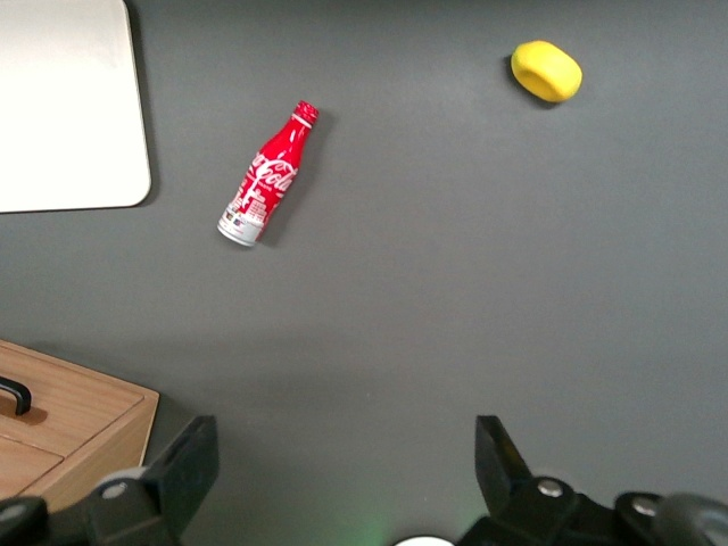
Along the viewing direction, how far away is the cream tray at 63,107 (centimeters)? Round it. 57 cm
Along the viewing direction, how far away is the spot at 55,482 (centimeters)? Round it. 45 cm
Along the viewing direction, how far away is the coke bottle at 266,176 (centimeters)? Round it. 52 cm
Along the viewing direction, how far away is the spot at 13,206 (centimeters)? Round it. 59 cm
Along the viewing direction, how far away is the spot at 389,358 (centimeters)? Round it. 61 cm
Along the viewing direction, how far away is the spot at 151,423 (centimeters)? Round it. 63 cm
